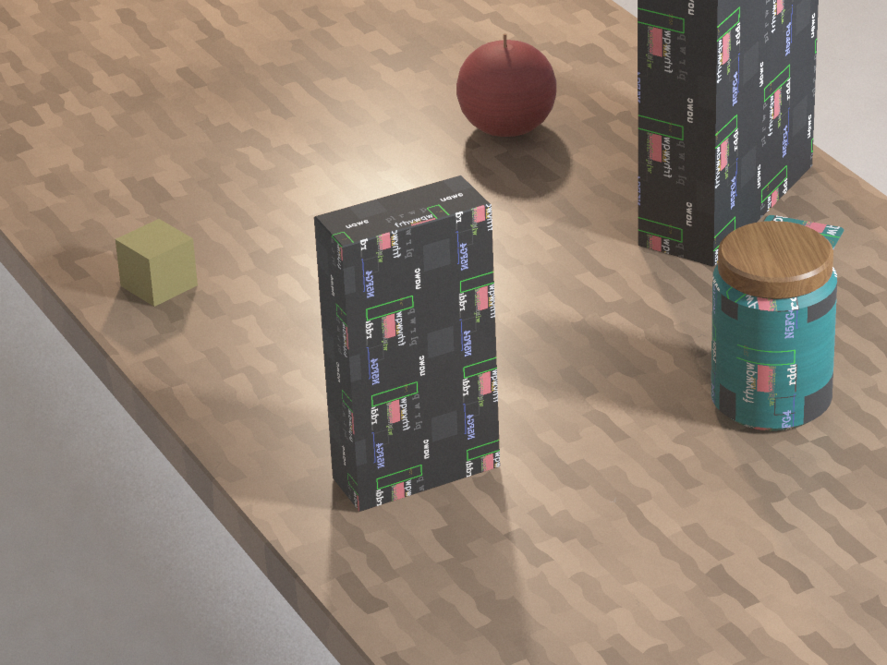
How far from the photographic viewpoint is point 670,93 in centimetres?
188.1

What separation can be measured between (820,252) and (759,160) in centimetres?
22.8

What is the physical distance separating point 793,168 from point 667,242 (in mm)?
124

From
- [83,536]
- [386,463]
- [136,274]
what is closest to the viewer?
[386,463]

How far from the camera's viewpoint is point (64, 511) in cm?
282.3

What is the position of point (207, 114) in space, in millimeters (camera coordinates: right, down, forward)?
(-173, -160, 2135)

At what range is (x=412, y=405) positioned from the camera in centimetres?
169.9

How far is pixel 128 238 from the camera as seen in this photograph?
1921 millimetres

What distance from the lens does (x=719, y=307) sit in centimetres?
174.6

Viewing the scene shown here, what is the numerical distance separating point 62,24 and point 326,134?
0.283 m

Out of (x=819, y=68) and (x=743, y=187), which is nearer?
(x=743, y=187)

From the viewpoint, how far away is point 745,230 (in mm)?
1759

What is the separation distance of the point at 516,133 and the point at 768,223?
1.142 ft

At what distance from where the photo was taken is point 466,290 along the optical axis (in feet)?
5.495

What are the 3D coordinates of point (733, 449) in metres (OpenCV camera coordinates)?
(0.175, 0.070, 1.760)

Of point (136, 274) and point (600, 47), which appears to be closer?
point (136, 274)

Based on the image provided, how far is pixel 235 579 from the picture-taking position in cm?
272.3

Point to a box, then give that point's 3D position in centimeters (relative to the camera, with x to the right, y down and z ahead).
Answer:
(409, 341), at (-1.9, 0.5, 167.4)
